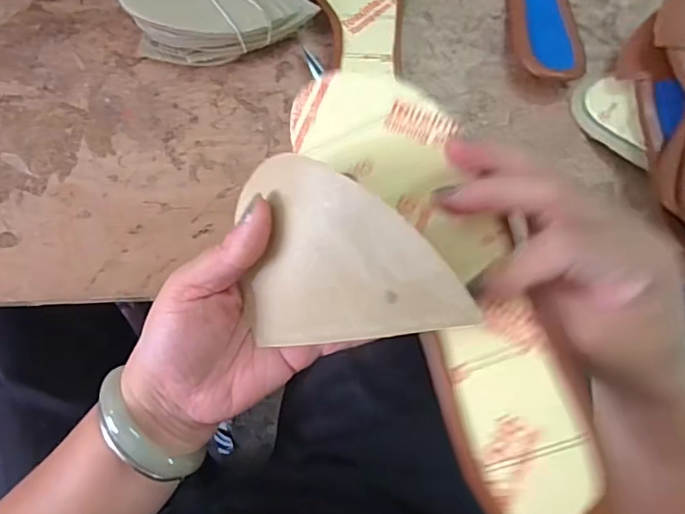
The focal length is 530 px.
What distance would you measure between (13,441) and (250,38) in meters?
0.41

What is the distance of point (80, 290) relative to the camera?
343mm

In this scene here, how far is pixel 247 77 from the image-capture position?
16.65 inches

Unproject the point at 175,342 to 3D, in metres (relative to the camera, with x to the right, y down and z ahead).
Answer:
(-0.081, 0.041, 0.249)

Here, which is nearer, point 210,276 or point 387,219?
point 387,219

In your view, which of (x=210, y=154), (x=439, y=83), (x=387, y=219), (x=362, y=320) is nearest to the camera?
(x=387, y=219)

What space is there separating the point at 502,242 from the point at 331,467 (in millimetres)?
276

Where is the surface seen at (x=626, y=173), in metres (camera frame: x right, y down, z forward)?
(0.212, -0.065, 0.449)

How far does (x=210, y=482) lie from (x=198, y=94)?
0.998 ft

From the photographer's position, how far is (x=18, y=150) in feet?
1.19

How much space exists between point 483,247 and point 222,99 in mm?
252

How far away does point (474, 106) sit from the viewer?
0.45 m

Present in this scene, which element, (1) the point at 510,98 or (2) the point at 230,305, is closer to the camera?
(2) the point at 230,305

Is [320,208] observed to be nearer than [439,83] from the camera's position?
Yes

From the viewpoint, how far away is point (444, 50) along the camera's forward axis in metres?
0.46

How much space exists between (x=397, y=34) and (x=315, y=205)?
0.845 ft

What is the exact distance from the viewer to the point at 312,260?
0.24m

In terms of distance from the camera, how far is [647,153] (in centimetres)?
44.2

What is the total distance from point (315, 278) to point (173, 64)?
26.5 centimetres

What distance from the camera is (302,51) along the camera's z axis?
0.44m

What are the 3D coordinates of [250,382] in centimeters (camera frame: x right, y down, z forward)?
(-4.9, 6.4, 27.3)

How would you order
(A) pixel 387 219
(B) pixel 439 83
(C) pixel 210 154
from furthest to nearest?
(B) pixel 439 83
(C) pixel 210 154
(A) pixel 387 219

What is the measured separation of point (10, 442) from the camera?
0.45 meters
